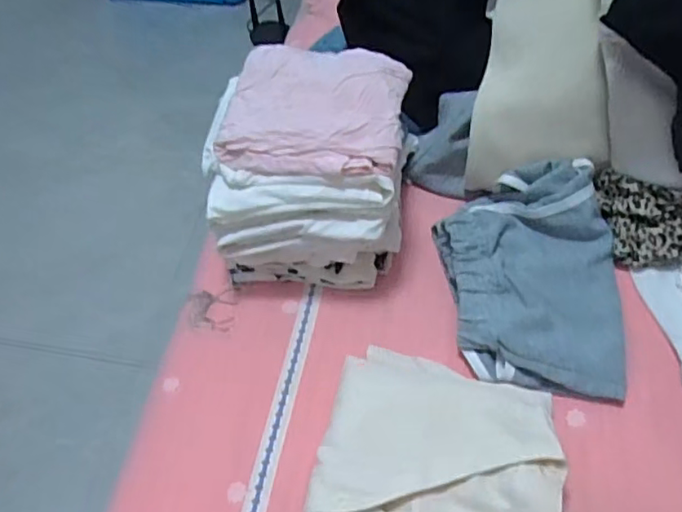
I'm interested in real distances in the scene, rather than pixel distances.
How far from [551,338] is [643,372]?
100 mm

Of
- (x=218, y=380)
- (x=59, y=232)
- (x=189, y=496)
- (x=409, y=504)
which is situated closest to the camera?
(x=409, y=504)

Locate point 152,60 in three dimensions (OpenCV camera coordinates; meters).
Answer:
(-0.624, -0.648, 1.999)

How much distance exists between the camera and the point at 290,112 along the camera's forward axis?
63.9 cm

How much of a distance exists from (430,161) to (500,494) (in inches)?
16.09

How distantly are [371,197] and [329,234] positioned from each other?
0.06 metres

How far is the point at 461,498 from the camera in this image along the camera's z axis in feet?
1.70

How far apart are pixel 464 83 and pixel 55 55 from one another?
68.17 inches

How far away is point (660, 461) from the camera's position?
567 mm

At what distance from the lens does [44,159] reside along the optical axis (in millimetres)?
2011

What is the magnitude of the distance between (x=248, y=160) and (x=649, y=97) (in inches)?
16.26

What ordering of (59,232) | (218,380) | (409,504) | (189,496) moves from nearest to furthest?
(409,504) → (189,496) → (218,380) → (59,232)

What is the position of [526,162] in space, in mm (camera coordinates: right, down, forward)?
(216, -109, 702)

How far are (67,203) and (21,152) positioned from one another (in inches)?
10.62

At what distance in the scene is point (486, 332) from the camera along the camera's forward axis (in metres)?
0.61

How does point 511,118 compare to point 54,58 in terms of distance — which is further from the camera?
point 54,58

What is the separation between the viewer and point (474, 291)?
0.64 metres

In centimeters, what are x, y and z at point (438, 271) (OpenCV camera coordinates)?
(11.4, 1.8, 70.7)

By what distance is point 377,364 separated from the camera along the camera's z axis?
24.09 inches

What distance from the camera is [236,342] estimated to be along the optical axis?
0.67m

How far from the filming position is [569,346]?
61.0 centimetres

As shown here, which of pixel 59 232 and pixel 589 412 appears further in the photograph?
pixel 59 232

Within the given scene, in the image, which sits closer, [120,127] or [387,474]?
[387,474]
